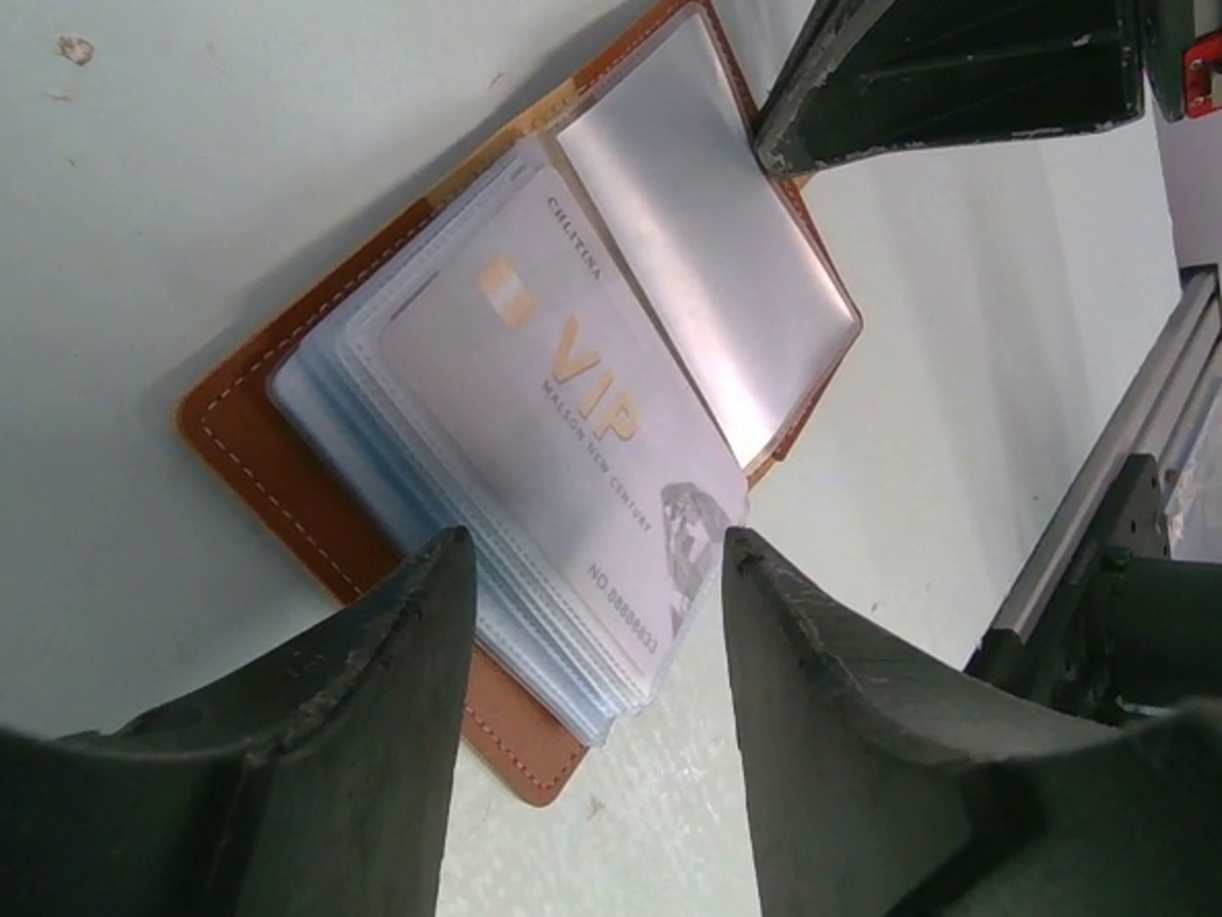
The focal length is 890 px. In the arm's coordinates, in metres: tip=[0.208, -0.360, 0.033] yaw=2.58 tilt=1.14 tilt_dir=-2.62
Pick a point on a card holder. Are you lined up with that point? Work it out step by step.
Card holder: at (240, 433)
Spot straight below the gripper: (555, 544)
Gap right in the image: about -0.050 m
Gap up in the image: about 0.019 m
Image right, in the arm's axes = (cos(yaw), sin(yaw)) = (cos(2.58), sin(2.58)) = (-0.846, 0.533)
Image up, in the arm's axes = (-sin(yaw), cos(yaw)) = (-0.533, -0.846)
Move = gap right * image right + gap up * image up = -0.050 * (-0.846, 0.533) + 0.019 * (-0.533, -0.846) = (0.032, -0.043) m
Target = tip + move = (0.208, -0.360) + (0.032, -0.043) = (0.240, -0.403) m
Distance to move = sqrt(0.032^2 + (-0.043)^2) = 0.054 m
Lined up (within 0.02 m)? 0.054 >= 0.02, so no
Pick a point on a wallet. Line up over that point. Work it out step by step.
Wallet: at (757, 316)
Spot straight below the gripper: (555, 544)
Gap right in the image: about 0.073 m
Gap up in the image: about 0.052 m
Image right, in the arm's axes = (cos(yaw), sin(yaw)) = (cos(2.58), sin(2.58)) = (-0.846, 0.533)
Image up, in the arm's axes = (-sin(yaw), cos(yaw)) = (-0.533, -0.846)
Move = gap right * image right + gap up * image up = 0.073 * (-0.846, 0.533) + 0.052 * (-0.533, -0.846) = (-0.089, -0.005) m
Target = tip + move = (0.208, -0.360) + (-0.089, -0.005) = (0.119, -0.365) m
Distance to move = sqrt((-0.089)^2 + (-0.005)^2) = 0.089 m
Lined up already (within 0.02 m)? 0.089 >= 0.02, so no
